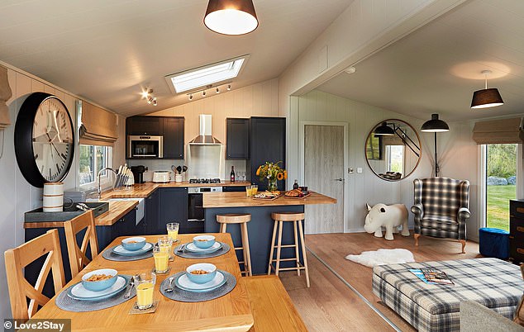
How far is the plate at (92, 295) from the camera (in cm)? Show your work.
Opposite edges: (67, 294), (129, 283)
True span across the view: about 27.6 cm
Apparent span = sqrt((129 - 67)^2 + (294 - 283)^2) = 63 px
Focal length: about 300 px
Distance = focal length * true span / apparent span = 300 * 27.6 / 63 = 131.4 cm
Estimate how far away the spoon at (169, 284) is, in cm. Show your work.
Opposite edges: (170, 276), (168, 292)
True span across the view: about 7.7 cm
Apparent span = sqrt((170 - 168)^2 + (292 - 276)^2) = 16 px
Distance = focal length * true span / apparent span = 300 * 7.7 / 16 = 144.4 cm
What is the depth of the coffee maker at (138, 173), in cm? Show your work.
Opposite edges: (138, 165), (138, 183)
True span across the view: about 33.7 cm
Apparent span = 183 - 165 = 18 px
Distance = focal length * true span / apparent span = 300 * 33.7 / 18 = 561.7 cm
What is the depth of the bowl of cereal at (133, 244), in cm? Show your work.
Opposite edges: (121, 245), (146, 242)
True span across the view: about 15.5 cm
Apparent span = sqrt((146 - 121)^2 + (245 - 242)^2) = 25 px
Distance = focal length * true span / apparent span = 300 * 15.5 / 25 = 186.0 cm
